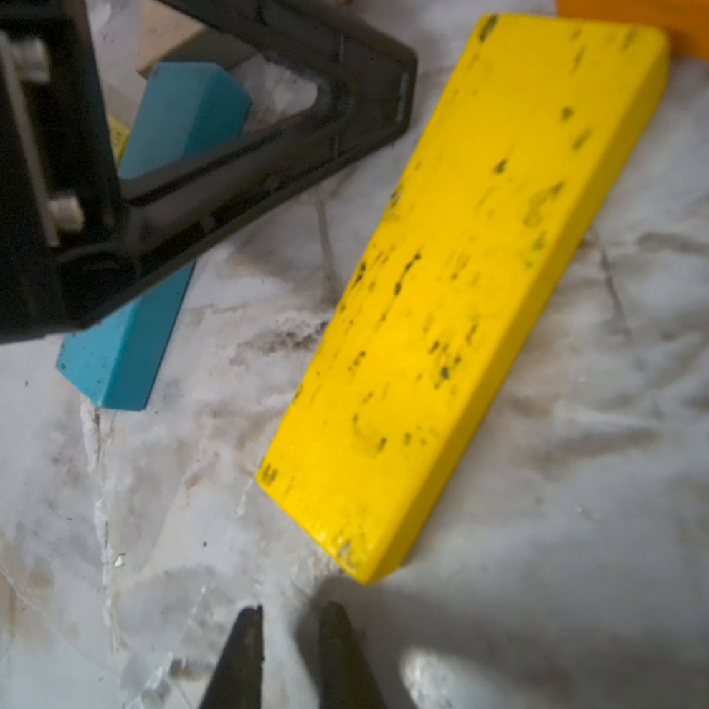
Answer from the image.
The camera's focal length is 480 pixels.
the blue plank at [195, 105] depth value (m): 0.125
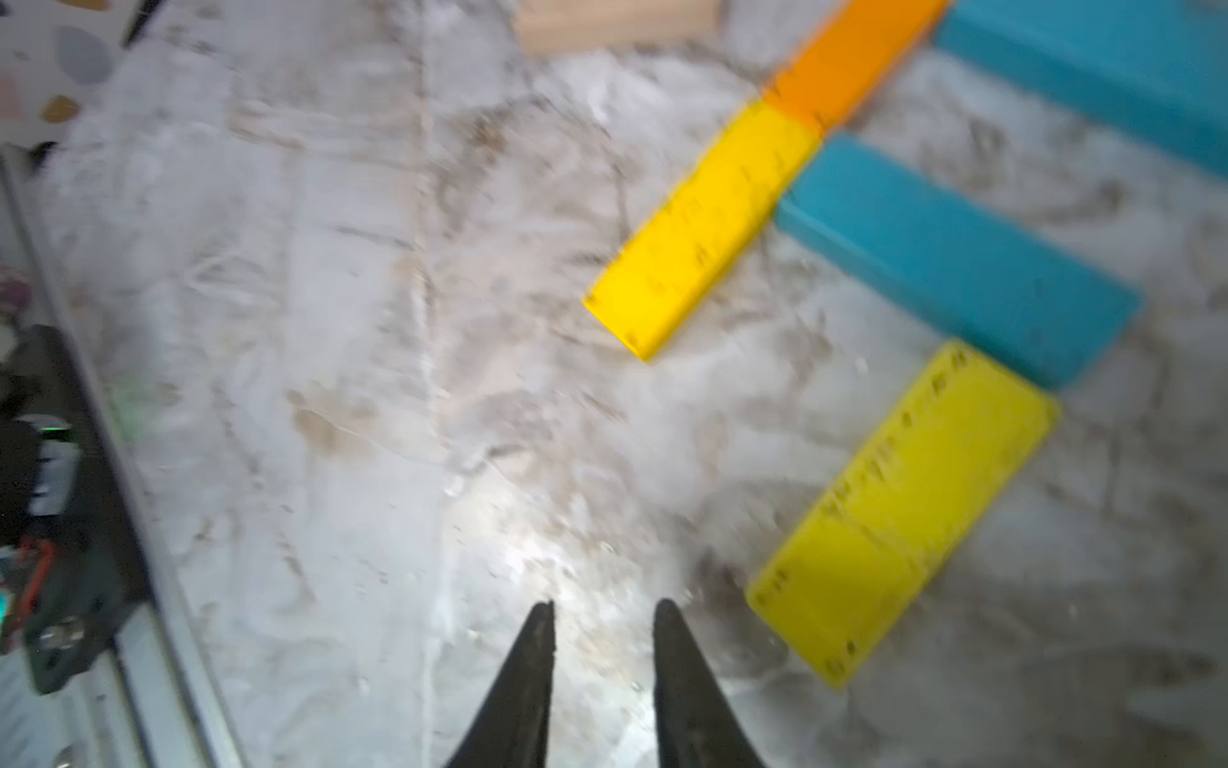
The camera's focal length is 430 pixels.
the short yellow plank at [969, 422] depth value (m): 0.114
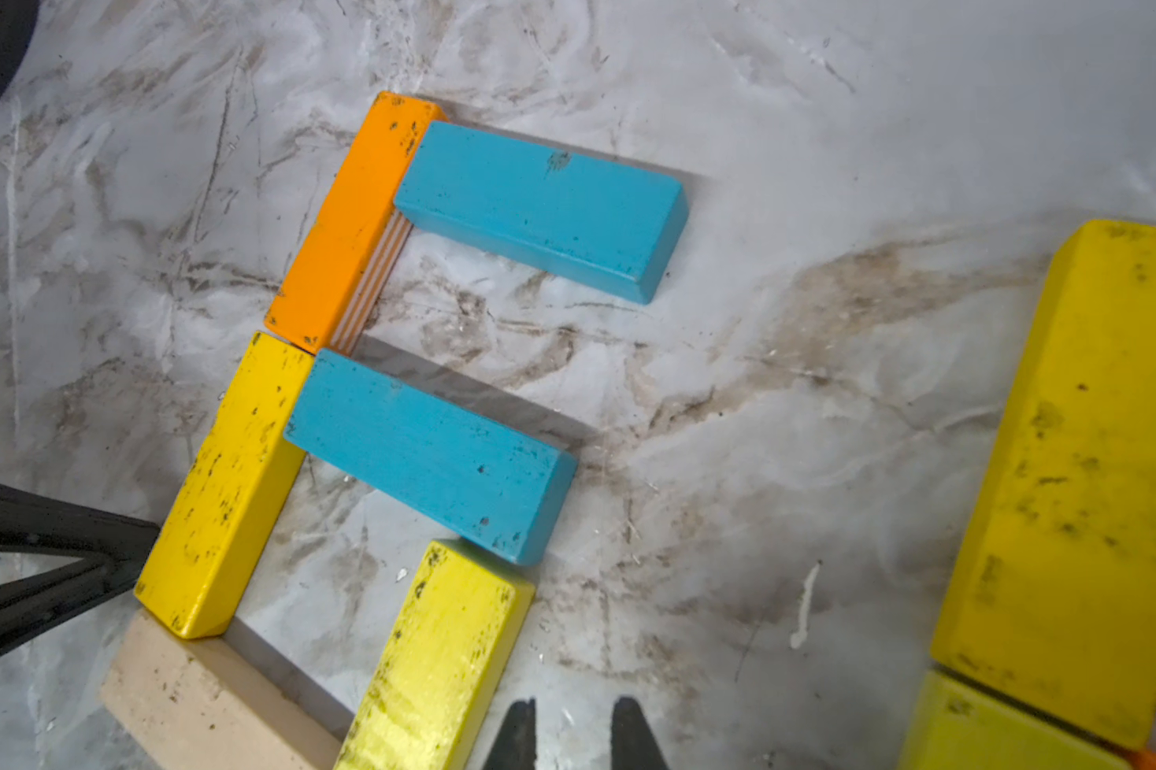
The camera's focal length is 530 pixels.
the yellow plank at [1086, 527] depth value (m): 0.097
